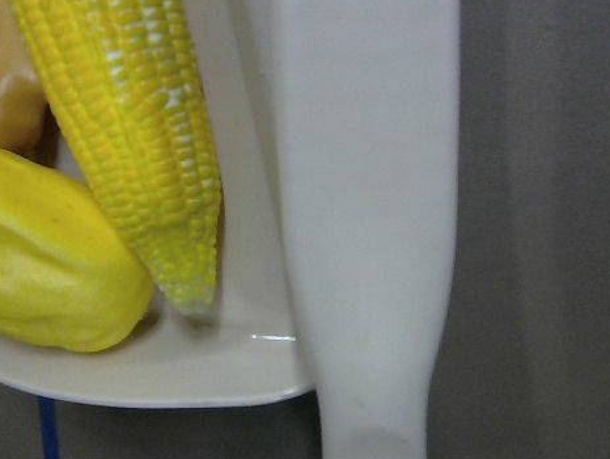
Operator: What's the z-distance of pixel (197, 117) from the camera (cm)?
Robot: 21.5 centimeters
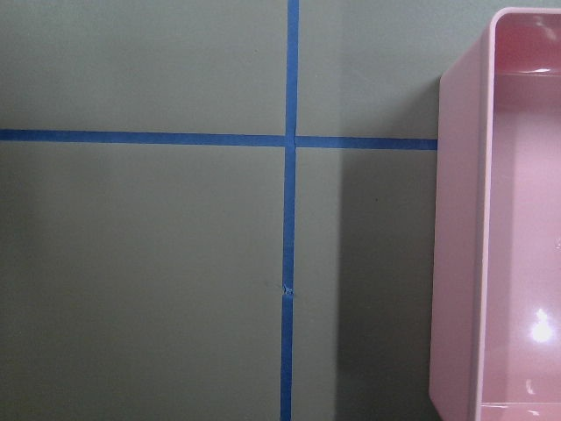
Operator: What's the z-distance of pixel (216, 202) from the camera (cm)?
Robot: 36.4 centimeters
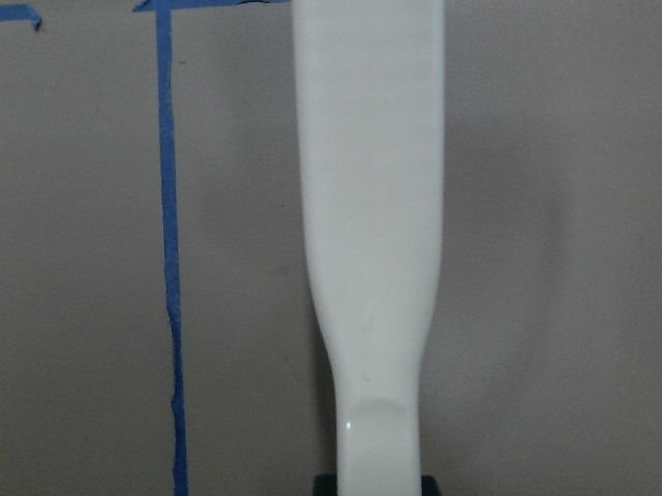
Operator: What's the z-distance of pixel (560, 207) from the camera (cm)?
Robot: 29.0 centimeters
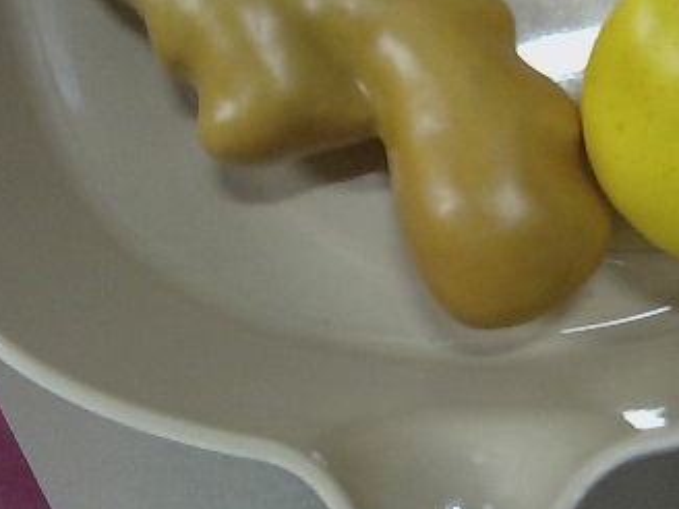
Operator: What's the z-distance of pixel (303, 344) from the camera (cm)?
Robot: 19.1 centimeters
